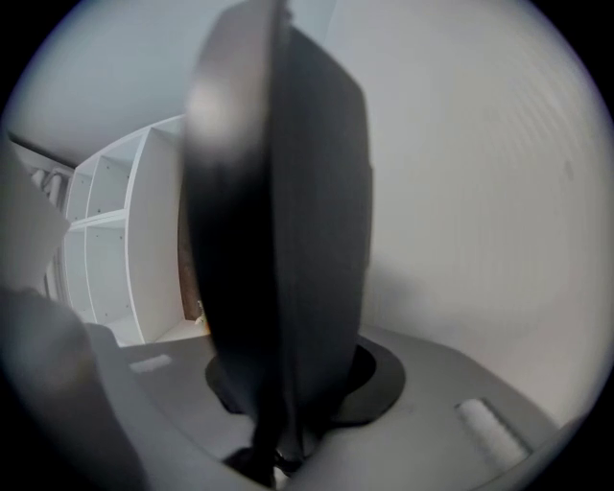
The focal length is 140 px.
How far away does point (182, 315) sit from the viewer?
46.6cm

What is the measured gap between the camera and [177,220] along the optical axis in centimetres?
46.5

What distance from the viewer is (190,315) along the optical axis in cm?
51.2

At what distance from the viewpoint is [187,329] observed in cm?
39.8

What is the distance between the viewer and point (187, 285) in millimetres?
534

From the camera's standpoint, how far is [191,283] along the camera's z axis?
54.3 centimetres

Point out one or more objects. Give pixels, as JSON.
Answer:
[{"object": "computer monitor", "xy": [288, 239]}]

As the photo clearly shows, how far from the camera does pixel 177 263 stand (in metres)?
0.519
